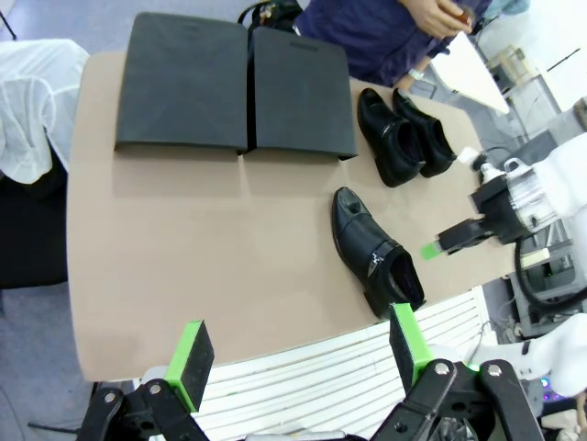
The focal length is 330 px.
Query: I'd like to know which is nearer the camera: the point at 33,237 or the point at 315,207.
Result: Between the point at 33,237 and the point at 315,207, the one that comes first in depth is the point at 315,207.
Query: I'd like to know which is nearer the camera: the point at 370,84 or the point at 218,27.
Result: Between the point at 370,84 and the point at 218,27, the one that comes first in depth is the point at 218,27.
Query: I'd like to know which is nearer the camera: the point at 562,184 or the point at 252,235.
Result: Between the point at 562,184 and the point at 252,235, the one that comes first in depth is the point at 562,184.
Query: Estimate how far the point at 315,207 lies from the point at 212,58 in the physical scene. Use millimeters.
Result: The straight-line distance between the point at 212,58 and the point at 315,207 is 335 mm.
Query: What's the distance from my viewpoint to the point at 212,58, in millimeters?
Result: Measured from the camera, the point at 212,58 is 508 mm away.
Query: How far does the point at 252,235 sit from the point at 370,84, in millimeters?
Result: The Euclidean distance from the point at 370,84 to the point at 252,235 measures 573 mm.
